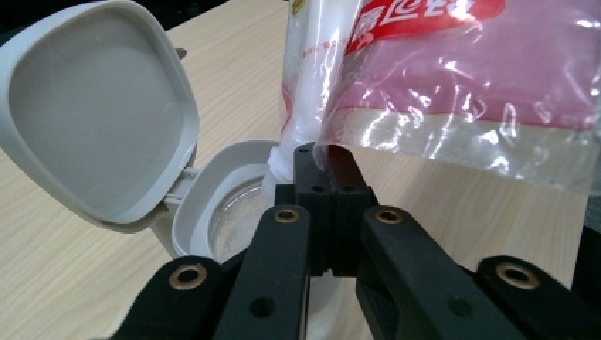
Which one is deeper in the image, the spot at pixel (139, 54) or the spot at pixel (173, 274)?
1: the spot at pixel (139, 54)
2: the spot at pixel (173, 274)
1
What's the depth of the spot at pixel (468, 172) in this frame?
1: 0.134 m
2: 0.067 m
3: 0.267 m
3
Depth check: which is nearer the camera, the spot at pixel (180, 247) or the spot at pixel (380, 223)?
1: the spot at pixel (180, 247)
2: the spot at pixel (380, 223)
2
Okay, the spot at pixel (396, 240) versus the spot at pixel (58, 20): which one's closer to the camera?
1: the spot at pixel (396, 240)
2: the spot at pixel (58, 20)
1
